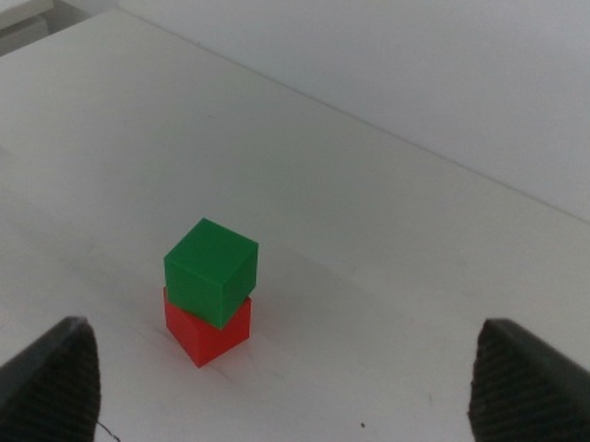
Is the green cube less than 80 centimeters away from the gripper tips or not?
Yes
